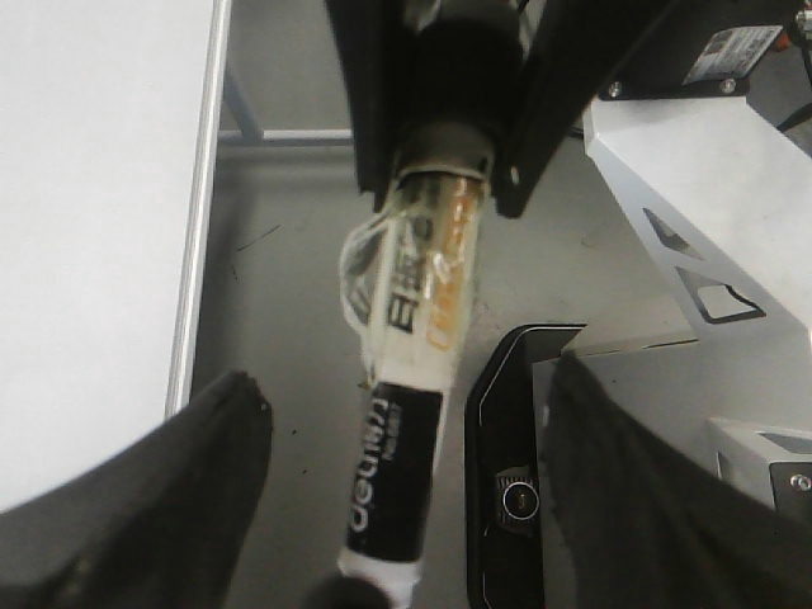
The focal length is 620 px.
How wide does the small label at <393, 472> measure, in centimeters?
1.3 cm
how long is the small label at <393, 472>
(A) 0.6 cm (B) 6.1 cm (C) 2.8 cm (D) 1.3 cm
(C)
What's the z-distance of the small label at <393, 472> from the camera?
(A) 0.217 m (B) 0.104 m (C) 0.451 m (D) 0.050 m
(B)
